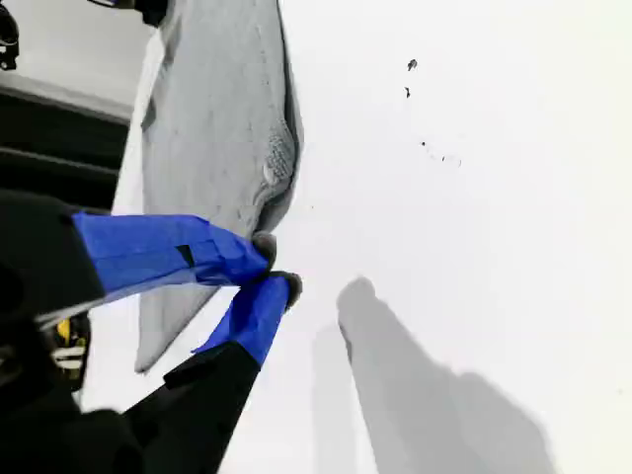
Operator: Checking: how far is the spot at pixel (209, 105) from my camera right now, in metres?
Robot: 0.322 m
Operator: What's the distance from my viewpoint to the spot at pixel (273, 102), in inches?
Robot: 8.8 in
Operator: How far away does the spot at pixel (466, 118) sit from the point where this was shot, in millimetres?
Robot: 124 mm
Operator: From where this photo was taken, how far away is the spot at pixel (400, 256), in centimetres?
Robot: 13.8 cm
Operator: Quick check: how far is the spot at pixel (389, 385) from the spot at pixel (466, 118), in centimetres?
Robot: 8.1 cm
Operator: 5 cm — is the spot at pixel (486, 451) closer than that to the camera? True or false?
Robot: false
